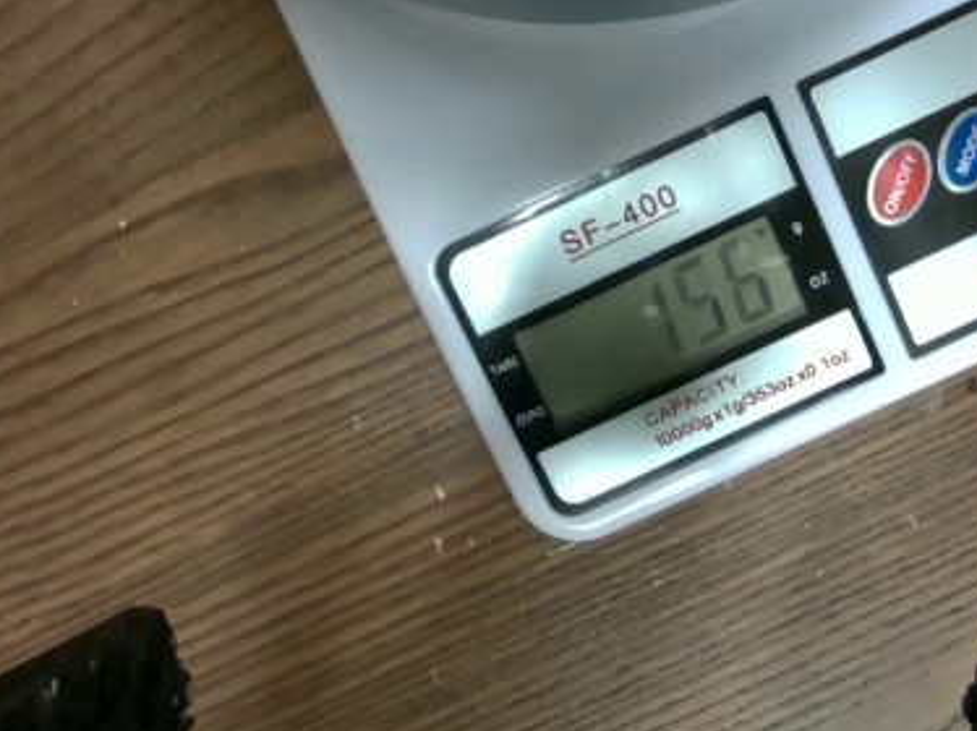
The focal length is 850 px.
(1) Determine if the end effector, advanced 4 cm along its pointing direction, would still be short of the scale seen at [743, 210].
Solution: Yes
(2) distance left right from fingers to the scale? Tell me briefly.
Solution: That's 2.7 cm right.
